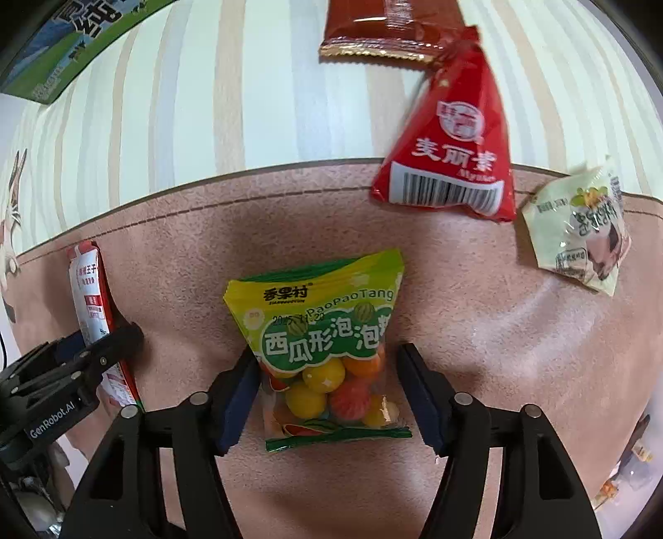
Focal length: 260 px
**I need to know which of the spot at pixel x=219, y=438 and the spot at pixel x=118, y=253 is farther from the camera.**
spot at pixel x=118, y=253

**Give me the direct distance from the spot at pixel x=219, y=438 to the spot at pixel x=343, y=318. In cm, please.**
6

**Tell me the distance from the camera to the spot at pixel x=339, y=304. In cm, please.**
9

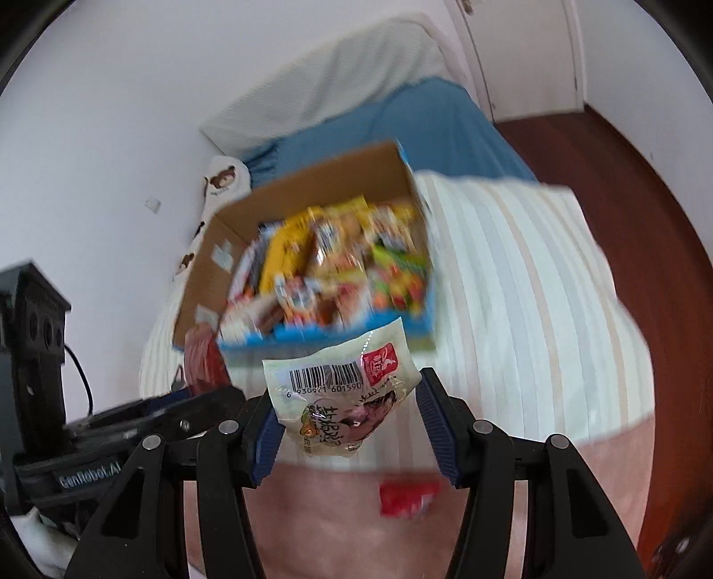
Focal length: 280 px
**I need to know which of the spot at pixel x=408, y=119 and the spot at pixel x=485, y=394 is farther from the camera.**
spot at pixel x=408, y=119

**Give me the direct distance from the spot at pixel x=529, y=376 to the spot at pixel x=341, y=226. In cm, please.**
31

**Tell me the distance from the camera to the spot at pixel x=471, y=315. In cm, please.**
29

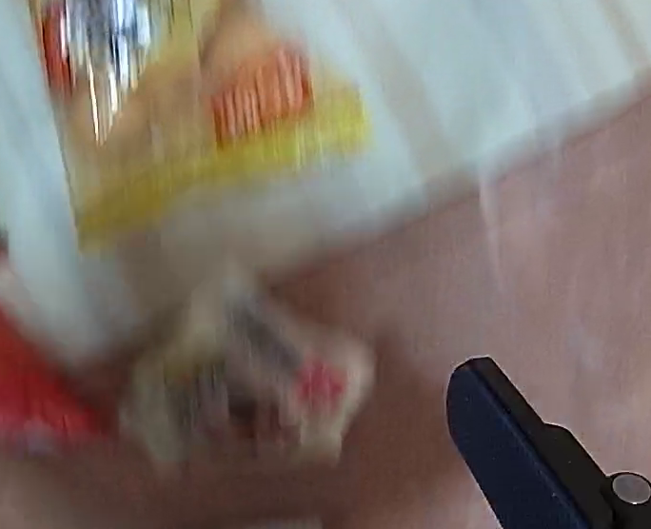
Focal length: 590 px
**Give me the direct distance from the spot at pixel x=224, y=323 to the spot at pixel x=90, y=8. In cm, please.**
11

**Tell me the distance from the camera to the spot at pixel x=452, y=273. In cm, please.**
18

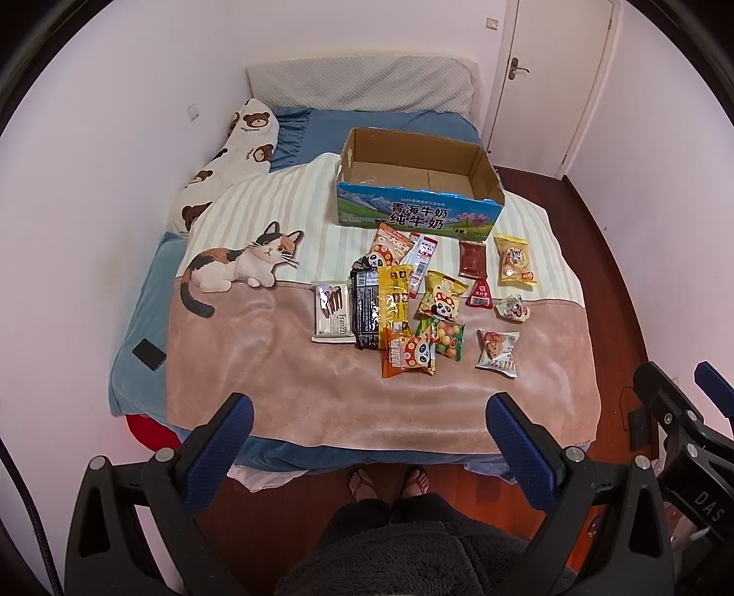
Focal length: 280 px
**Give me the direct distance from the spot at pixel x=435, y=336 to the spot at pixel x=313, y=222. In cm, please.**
28

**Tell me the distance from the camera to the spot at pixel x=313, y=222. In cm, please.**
46

